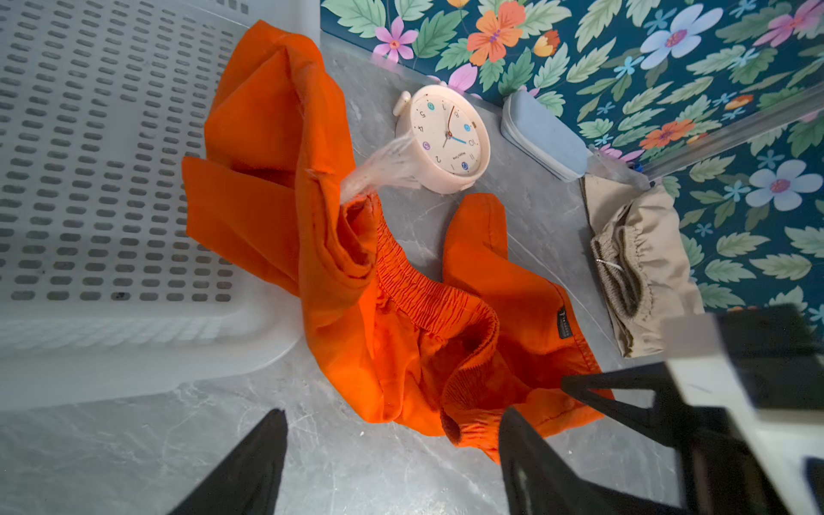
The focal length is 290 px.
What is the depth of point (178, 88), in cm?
25.3
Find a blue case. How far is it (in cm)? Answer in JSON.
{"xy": [542, 133], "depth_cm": 46.5}
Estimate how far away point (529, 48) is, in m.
0.419
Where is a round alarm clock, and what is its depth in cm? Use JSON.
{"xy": [445, 138], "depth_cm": 36.3}
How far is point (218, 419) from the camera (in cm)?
21.9
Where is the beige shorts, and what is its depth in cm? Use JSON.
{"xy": [642, 263], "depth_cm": 49.3}
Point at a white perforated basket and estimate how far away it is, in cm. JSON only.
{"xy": [112, 178], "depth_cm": 21.8}
